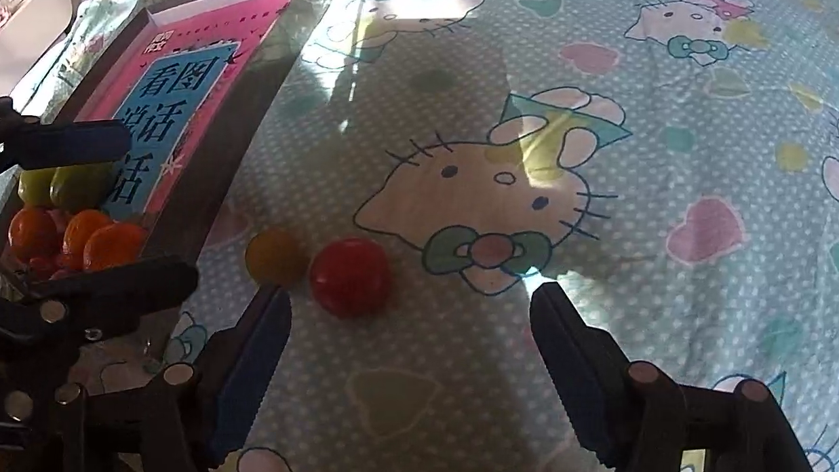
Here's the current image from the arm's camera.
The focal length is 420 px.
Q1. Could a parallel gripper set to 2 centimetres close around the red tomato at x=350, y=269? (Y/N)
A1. N.

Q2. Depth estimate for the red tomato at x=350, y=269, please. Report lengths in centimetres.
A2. The red tomato at x=350, y=269 sits about 15 centimetres away.

